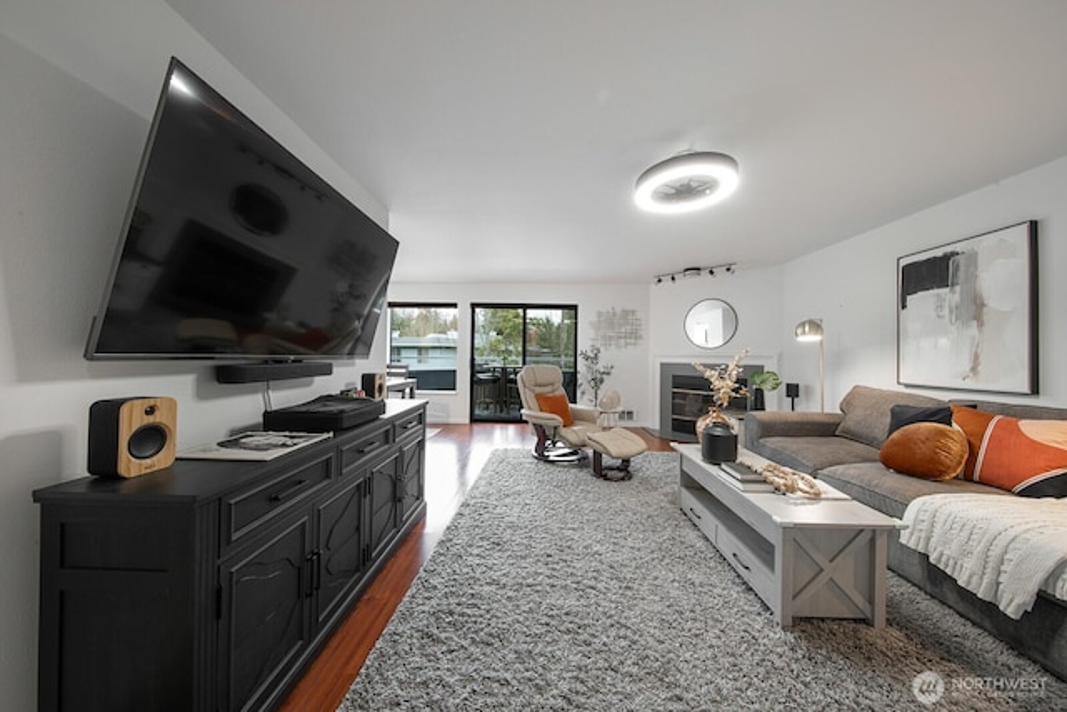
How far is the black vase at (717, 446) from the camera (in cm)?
242.0
